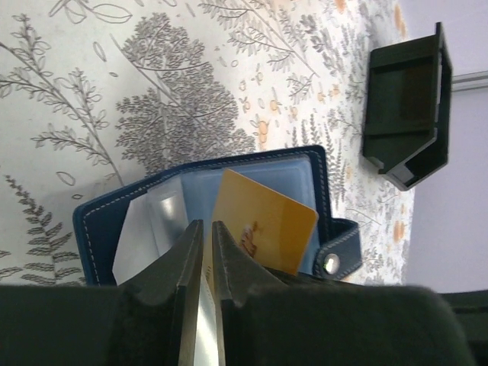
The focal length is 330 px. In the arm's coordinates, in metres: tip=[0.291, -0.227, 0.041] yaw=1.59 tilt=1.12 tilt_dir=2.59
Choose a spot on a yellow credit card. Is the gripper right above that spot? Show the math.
Yellow credit card: at (271, 223)
Spot straight below the gripper: (156, 221)
Offset right in the image ≈ 0.015 m
Offset up in the image ≈ 0.003 m
Image right, in the arm's axes = (cos(yaw), sin(yaw)) = (cos(1.59), sin(1.59)) = (-0.019, 1.000)
Image up, in the arm's axes = (-sin(yaw), cos(yaw)) = (-1.000, -0.019)
Move = offset right * image right + offset up * image up = 0.015 * (-0.019, 1.000) + 0.003 * (-1.000, -0.019) = (-0.003, 0.015) m
New position = tip + move = (0.291, -0.227) + (-0.003, 0.015) = (0.288, -0.212) m
Length of the move = sqrt((-0.003)^2 + 0.015^2) = 0.015 m
Lined up (within 0.02 m)? 0.015 < 0.02, so yes
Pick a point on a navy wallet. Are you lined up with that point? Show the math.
Navy wallet: at (277, 167)
Spot straight below the gripper: (156, 221)
Offset right in the image ≈ 0.039 m
Offset up in the image ≈ 0.028 m
Image right, in the arm's axes = (cos(yaw), sin(yaw)) = (cos(1.59), sin(1.59)) = (-0.019, 1.000)
Image up, in the arm's axes = (-sin(yaw), cos(yaw)) = (-1.000, -0.019)
Move = offset right * image right + offset up * image up = 0.039 * (-0.019, 1.000) + 0.028 * (-1.000, -0.019) = (-0.029, 0.038) m
New position = tip + move = (0.291, -0.227) + (-0.029, 0.038) = (0.262, -0.189) m
Length of the move = sqrt((-0.029)^2 + 0.038^2) = 0.048 m
Lined up (within 0.02 m)? 0.048 >= 0.02, so no
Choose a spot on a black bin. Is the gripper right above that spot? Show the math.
Black bin: at (405, 145)
Spot straight below the gripper: (156, 221)
Offset right in the image ≈ 0.321 m
Offset up in the image ≈ 0.065 m
Image right, in the arm's axes = (cos(yaw), sin(yaw)) = (cos(1.59), sin(1.59)) = (-0.019, 1.000)
Image up, in the arm's axes = (-sin(yaw), cos(yaw)) = (-1.000, -0.019)
Move = offset right * image right + offset up * image up = 0.321 * (-0.019, 1.000) + 0.065 * (-1.000, -0.019) = (-0.071, 0.320) m
New position = tip + move = (0.291, -0.227) + (-0.071, 0.320) = (0.220, 0.093) m
Length of the move = sqrt((-0.071)^2 + 0.320^2) = 0.328 m
Lined up (within 0.02 m)? 0.328 >= 0.02, so no
